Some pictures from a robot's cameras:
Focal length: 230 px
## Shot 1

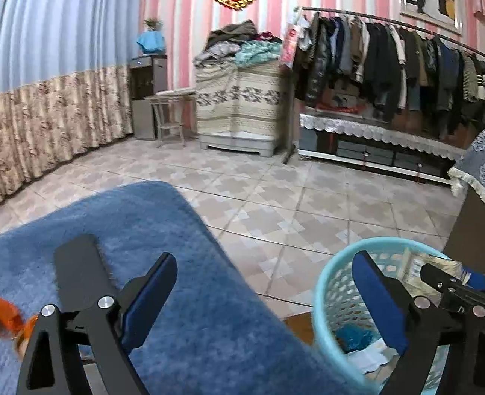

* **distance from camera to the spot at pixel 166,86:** 2.5 meters
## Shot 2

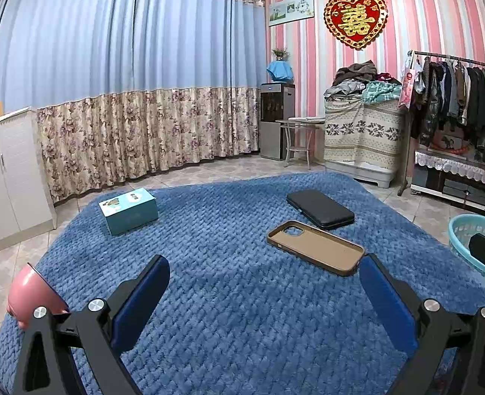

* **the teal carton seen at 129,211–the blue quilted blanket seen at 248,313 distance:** 0.3 meters
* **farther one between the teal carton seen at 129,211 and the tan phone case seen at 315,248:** the teal carton
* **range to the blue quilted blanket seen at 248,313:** 0.2 meters
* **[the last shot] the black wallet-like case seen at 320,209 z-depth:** 0.4 meters
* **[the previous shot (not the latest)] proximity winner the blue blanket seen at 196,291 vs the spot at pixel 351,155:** the blue blanket seen at 196,291
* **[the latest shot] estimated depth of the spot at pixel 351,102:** 1.9 meters
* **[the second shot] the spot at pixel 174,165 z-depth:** 2.7 meters
